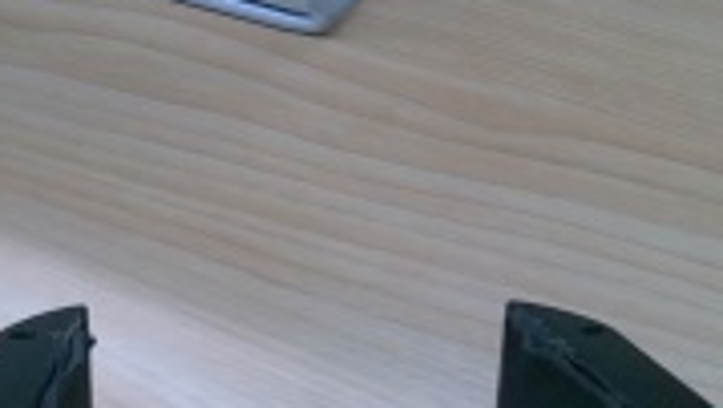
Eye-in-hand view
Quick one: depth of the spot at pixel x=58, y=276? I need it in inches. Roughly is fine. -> I'd estimate 7 in.
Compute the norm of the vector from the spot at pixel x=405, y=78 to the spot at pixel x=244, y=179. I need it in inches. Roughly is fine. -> I'd say 2 in.
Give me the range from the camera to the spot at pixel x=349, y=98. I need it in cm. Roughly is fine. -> I'd say 24 cm.
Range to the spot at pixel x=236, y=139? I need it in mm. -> It's roughly 223 mm from the lens.
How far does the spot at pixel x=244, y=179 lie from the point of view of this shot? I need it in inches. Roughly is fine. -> Depth: 8 in.
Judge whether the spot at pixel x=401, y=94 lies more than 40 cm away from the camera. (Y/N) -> N
